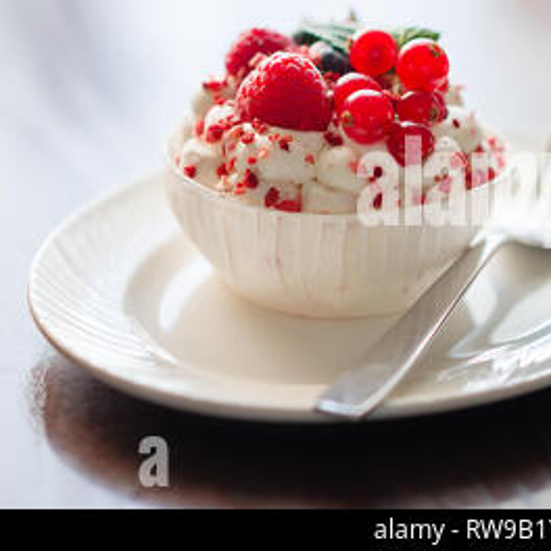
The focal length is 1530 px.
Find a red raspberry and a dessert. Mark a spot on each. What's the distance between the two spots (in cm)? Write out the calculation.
Red raspberry: pixel (286, 94), depth ~ 34.4 cm
Dessert: pixel (330, 170), depth ~ 34.1 cm
Difference across the image ~ 2.0 cm
Depth difference = 34.4 - 34.1 = 0.3 cm
Total distance = sqrt(difference across the image**2 + depth difference**2) = sqrt(2.0**2 + 0.3**2) = 2.0 cm
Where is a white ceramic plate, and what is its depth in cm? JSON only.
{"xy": [286, 364], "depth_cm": 33.5}
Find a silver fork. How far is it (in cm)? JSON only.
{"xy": [520, 224], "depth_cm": 39.9}
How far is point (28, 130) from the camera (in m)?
0.448
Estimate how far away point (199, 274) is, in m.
0.375
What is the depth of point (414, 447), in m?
0.309
